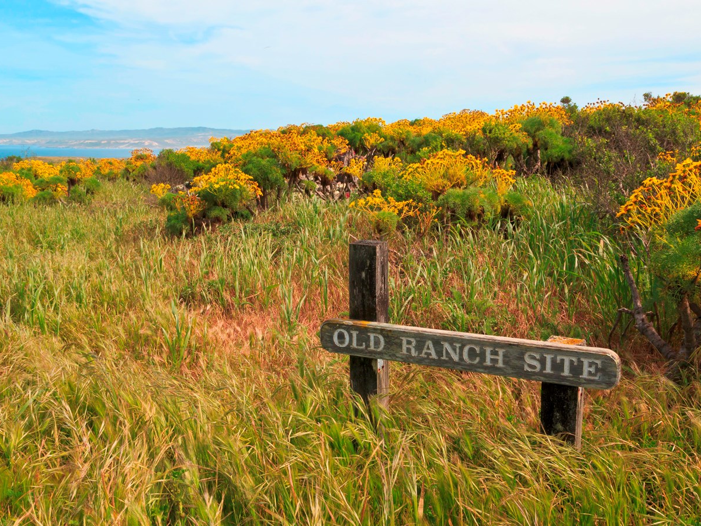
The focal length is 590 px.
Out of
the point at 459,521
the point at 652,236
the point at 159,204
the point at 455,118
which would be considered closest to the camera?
the point at 459,521

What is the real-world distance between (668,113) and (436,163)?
5655 millimetres

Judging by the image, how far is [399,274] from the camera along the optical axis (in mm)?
5446

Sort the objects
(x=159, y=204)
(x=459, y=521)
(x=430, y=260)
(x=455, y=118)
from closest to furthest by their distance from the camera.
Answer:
(x=459, y=521) < (x=430, y=260) < (x=159, y=204) < (x=455, y=118)

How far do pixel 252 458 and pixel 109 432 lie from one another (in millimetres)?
684

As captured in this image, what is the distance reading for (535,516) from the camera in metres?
2.17

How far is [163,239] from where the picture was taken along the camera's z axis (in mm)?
7522

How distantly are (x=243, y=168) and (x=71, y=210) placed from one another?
14.6ft

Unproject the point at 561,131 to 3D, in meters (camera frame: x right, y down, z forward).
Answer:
(3.61, -2.25, 10.35)

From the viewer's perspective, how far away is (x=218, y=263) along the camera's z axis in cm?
544

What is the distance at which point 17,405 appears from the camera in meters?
2.96

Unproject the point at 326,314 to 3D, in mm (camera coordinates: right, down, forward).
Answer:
(-194, 416, 4720)

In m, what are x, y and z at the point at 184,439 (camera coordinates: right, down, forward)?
(-0.77, 0.82, 2.66)

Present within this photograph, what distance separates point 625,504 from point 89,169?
18.0 meters

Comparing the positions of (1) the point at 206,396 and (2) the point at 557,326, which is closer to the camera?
(1) the point at 206,396

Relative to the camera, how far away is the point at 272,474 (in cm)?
242

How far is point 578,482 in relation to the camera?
240cm

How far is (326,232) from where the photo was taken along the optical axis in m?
6.41

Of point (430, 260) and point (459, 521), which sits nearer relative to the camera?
point (459, 521)

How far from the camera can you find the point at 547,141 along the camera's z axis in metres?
9.53

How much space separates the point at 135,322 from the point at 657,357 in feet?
11.6

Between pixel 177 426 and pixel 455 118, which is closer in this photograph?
pixel 177 426

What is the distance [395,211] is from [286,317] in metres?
2.30
